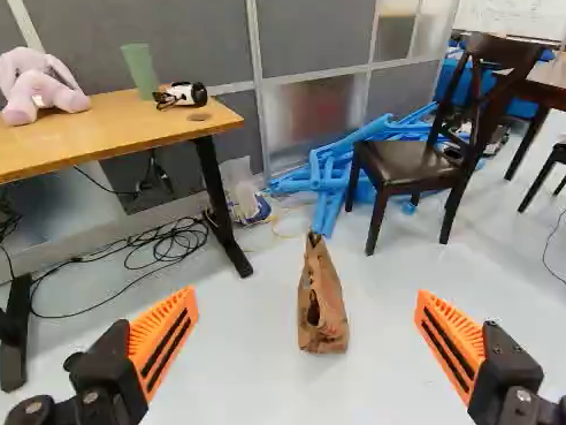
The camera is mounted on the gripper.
* **point 367,37 depth:** 1.8 metres
* **proximity winner point 261,378 vs point 501,242:** point 261,378
* **estimated depth of point 201,103:** 1.0 metres
